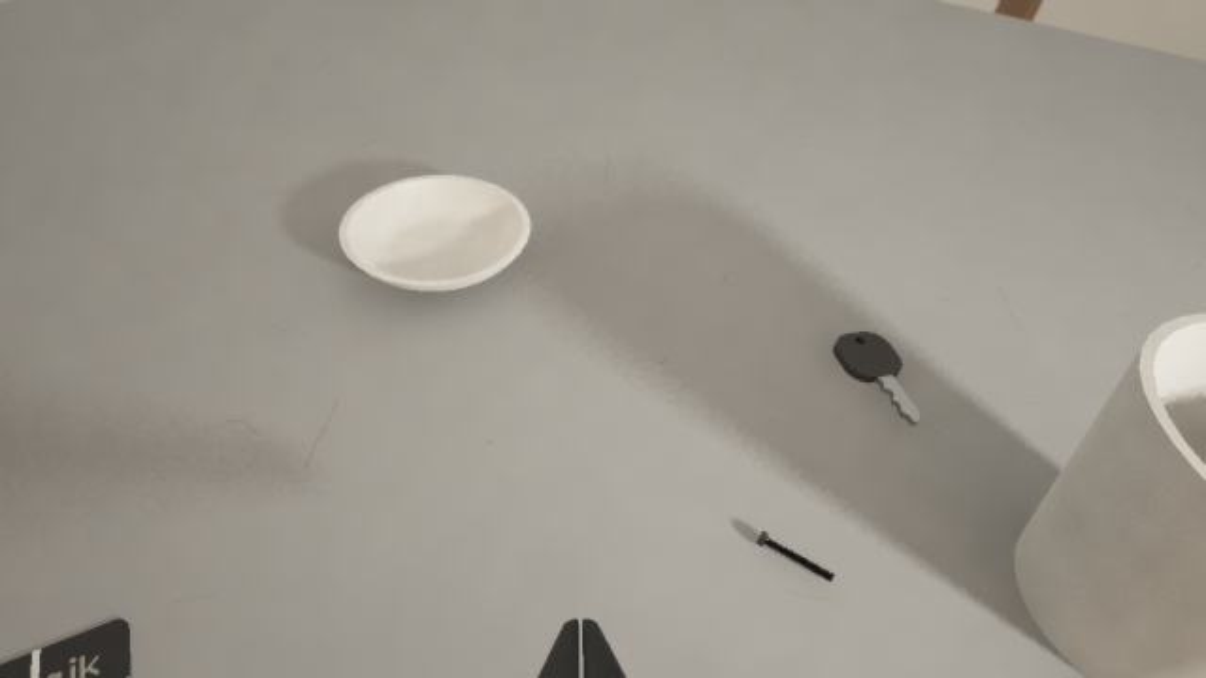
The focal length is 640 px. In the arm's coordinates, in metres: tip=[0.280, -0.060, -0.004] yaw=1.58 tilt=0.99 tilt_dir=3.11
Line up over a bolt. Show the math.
Bolt: at (794, 556)
Where the gripper would land if it went straight down: below the image
Error right in the image ≈ 0.067 m
Error up in the image ≈ 0.034 m
Image right, in the arm's axes = (cos(yaw), sin(yaw)) = (cos(1.58), sin(1.58)) = (-0.009, 1.000)
Image up, in the arm's axes = (-sin(yaw), cos(yaw)) = (-1.000, -0.009)
Move = error right × image right + error up × image up = 0.067 × (-0.009, 1.000) + 0.034 × (-1.000, -0.009) = (-0.035, 0.067) m
Goal = tip + move = (0.280, -0.060) + (-0.035, 0.067) = (0.245, 0.007) m
Distance to move = √((-0.035)² + 0.067²) = 0.076 m
Lined up before the move (within 0.02 m)? 0.076 ≥ 0.02, so no
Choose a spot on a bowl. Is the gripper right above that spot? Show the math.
Bowl: at (434, 232)
Where the gripper would land if it went straight down: below the image
Error right in the image ≈ -0.062 m
Error up in the image ≈ 0.190 m
Image right, in the arm's axes = (cos(yaw), sin(yaw)) = (cos(1.58), sin(1.58)) = (-0.009, 1.000)
Image up, in the arm's axes = (-sin(yaw), cos(yaw)) = (-1.000, -0.009)
Move = error right × image right + error up × image up = -0.062 × (-0.009, 1.000) + 0.190 × (-1.000, -0.009) = (-0.189, -0.064) m
Goal = tip + move = (0.280, -0.060) + (-0.189, -0.064) = (0.091, -0.124) m
Distance to move = √((-0.189)² + (-0.064)²) = 0.200 m
Lined up (within 0.02 m)? 0.200 ≥ 0.02, so no
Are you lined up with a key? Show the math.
Key: at (877, 368)
Where the gripper would land if it went straight down: below the image
Error right in the image ≈ 0.120 m
Error up in the image ≈ 0.113 m
Image right, in the arm's axes = (cos(yaw), sin(yaw)) = (cos(1.58), sin(1.58)) = (-0.009, 1.000)
Image up, in the arm's axes = (-sin(yaw), cos(yaw)) = (-1.000, -0.009)
Move = error right × image right + error up × image up = 0.120 × (-0.009, 1.000) + 0.113 × (-1.000, -0.009) = (-0.114, 0.119) m
Goal = tip + move = (0.280, -0.060) + (-0.114, 0.119) = (0.166, 0.059) m
Distance to move = √((-0.114)² + 0.119²) = 0.165 m
Lined up (within 0.02 m)? 0.165 ≥ 0.02, so no
